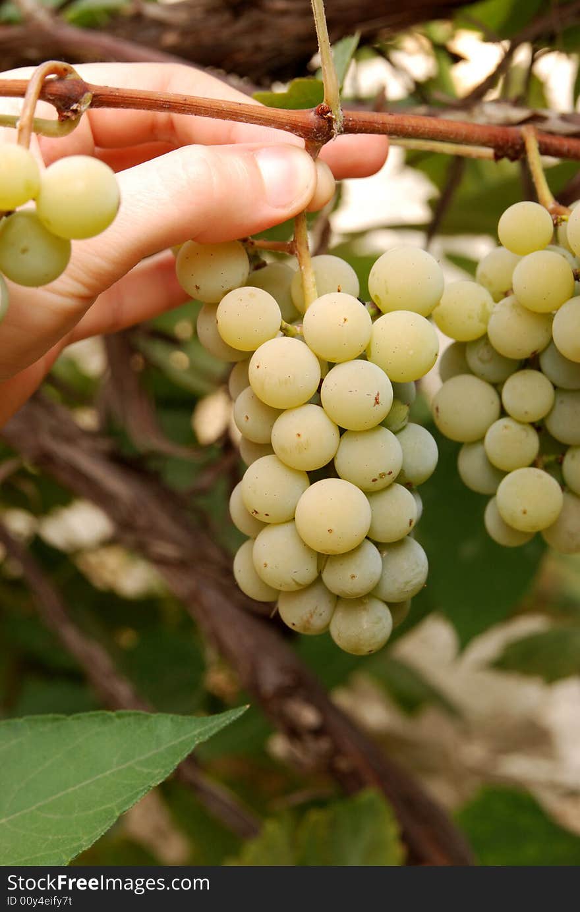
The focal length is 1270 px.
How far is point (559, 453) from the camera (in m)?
0.349
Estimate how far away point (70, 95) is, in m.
0.282
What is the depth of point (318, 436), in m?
0.302
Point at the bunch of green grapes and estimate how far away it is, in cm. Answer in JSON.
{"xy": [326, 431], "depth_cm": 30.3}
